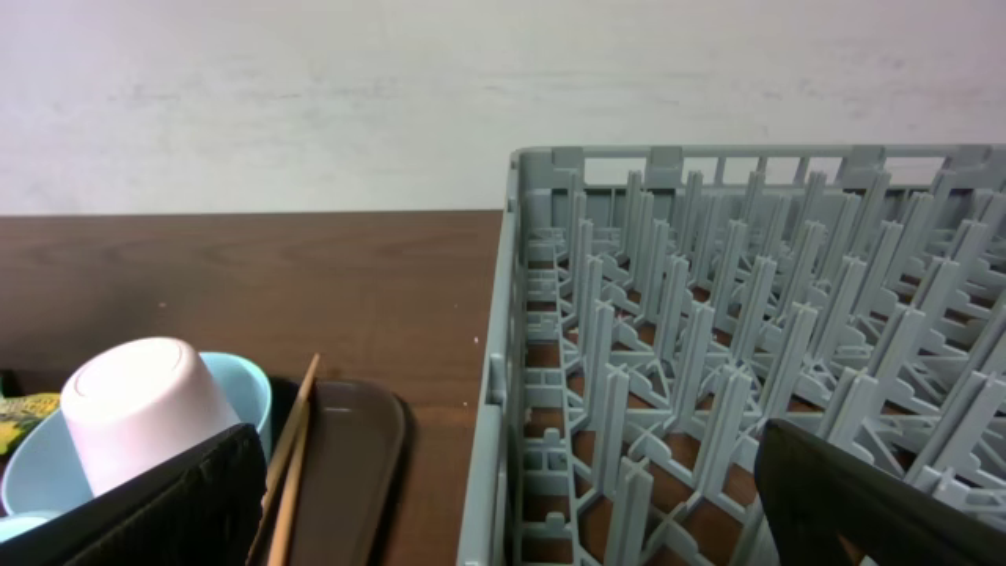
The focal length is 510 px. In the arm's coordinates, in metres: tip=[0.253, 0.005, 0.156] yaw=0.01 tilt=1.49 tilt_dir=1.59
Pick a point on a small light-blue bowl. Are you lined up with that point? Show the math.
Small light-blue bowl: at (43, 486)
Spot straight below the gripper: below the picture
Offset right in the picture ≈ -0.234 m
Offset up in the picture ≈ 0.102 m
Picture right, in the arm's axes = (cos(yaw), sin(yaw)) = (cos(0.01), sin(0.01)) = (1.000, 0.010)
Picture up, in the arm's axes = (-sin(yaw), cos(yaw)) = (-0.010, 1.000)
Move = offset right · picture right + offset up · picture up = -0.234 · (1.000, 0.010) + 0.102 · (-0.010, 1.000) = (-0.235, 0.100) m
Target = tip + move = (0.253, 0.005) + (-0.235, 0.100) = (0.018, 0.105) m
Length of the move = √((-0.235)² + 0.100²) = 0.255 m
Lined up (within 0.02 m)? 0.255 ≥ 0.02, so no
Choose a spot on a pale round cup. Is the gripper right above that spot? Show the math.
Pale round cup: at (145, 406)
Spot straight below the gripper: below the picture
Offset right in the picture ≈ -0.163 m
Offset up in the picture ≈ 0.103 m
Picture right, in the arm's axes = (cos(yaw), sin(yaw)) = (cos(0.01), sin(0.01)) = (1.000, 0.010)
Picture up, in the arm's axes = (-sin(yaw), cos(yaw)) = (-0.010, 1.000)
Move = offset right · picture right + offset up · picture up = -0.163 · (1.000, 0.010) + 0.103 · (-0.010, 1.000) = (-0.164, 0.101) m
Target = tip + move = (0.253, 0.005) + (-0.164, 0.101) = (0.089, 0.106) m
Length of the move = √((-0.164)² + 0.101²) = 0.193 m
Lined up (within 0.02 m)? 0.193 ≥ 0.02, so no
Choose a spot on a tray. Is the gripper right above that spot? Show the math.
Tray: at (846, 346)
Spot straight below the gripper: below the picture
Offset right in the picture ≈ 0.233 m
Offset up in the picture ≈ 0.223 m
Picture right, in the arm's axes = (cos(yaw), sin(yaw)) = (cos(0.01), sin(0.01)) = (1.000, 0.010)
Picture up, in the arm's axes = (-sin(yaw), cos(yaw)) = (-0.010, 1.000)
Move = offset right · picture right + offset up · picture up = 0.233 · (1.000, 0.010) + 0.223 · (-0.010, 1.000) = (0.231, 0.225) m
Target = tip + move = (0.253, 0.005) + (0.231, 0.225) = (0.484, 0.230) m
Length of the move = √(0.231² + 0.225²) = 0.322 m
Lined up (within 0.02 m)? 0.322 ≥ 0.02, so no
